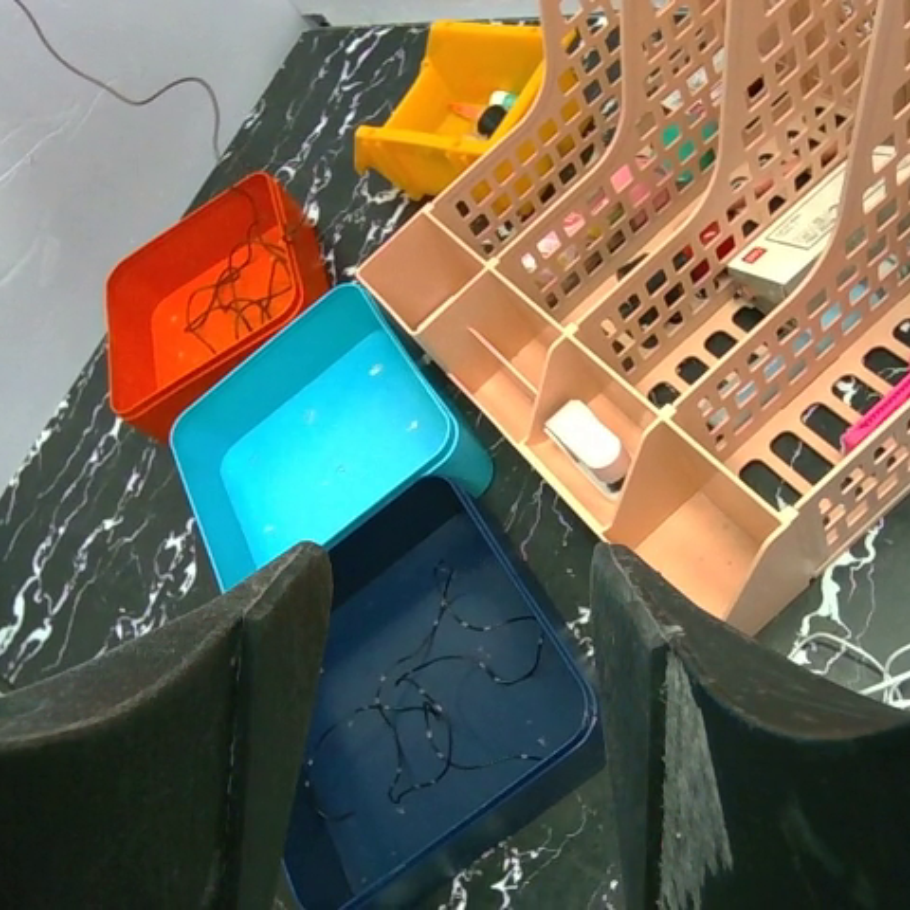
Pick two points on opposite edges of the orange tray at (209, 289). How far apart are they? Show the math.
Real span ≈ 21.4 cm
Opposite edges: (110, 383), (299, 205)
Apparent span = √((299 - 110)² + (383 - 205)²) = 260 px
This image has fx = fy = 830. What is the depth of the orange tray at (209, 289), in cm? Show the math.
Distance from the camera = focal length · real span / apparent span = 830 · 21.4 / 260 = 68.3 cm
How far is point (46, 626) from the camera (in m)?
0.66
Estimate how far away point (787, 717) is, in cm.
6.8
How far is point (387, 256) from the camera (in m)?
0.55
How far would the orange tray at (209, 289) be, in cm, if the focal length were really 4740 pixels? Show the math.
Distance from the camera = focal length · real span / apparent span = 4740 · 21.4 / 260 = 390.1 cm
